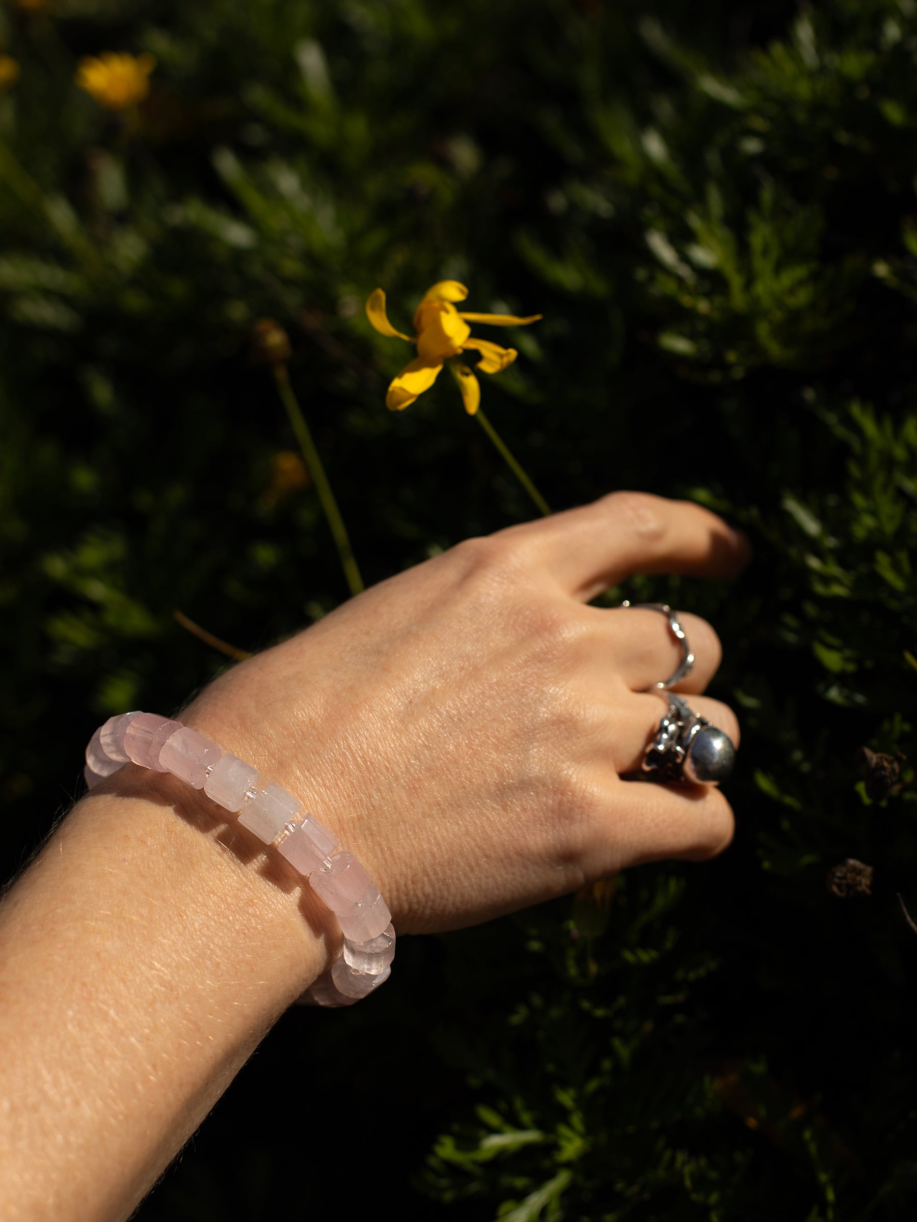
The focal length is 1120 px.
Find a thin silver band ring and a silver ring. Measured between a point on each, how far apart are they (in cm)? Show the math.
Thin silver band ring: pixel (677, 636), depth ≈ 22.5 cm
Silver ring: pixel (689, 748), depth ≈ 21.1 cm
Gap across the image ≈ 2.1 cm
Depth gap = 22.5 - 21.1 = 1.4 cm
Distance = sqrt(gap across the image^2 + depth gap^2) = sqrt(2.1^2 + 1.4^2) = 2.5 cm
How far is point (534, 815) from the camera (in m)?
0.202
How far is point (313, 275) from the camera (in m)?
0.310
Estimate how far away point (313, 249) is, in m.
0.306
